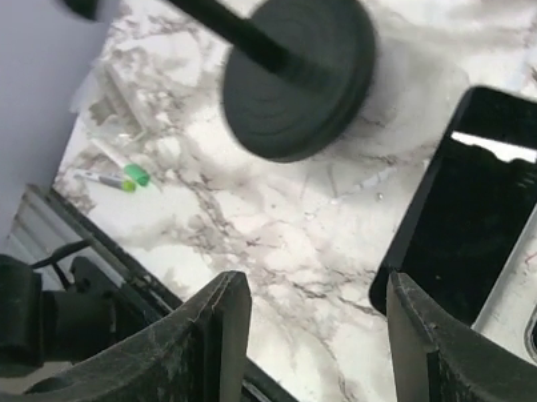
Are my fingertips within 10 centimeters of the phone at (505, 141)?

Nope.

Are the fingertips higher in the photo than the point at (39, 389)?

Yep.

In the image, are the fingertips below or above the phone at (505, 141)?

Below.

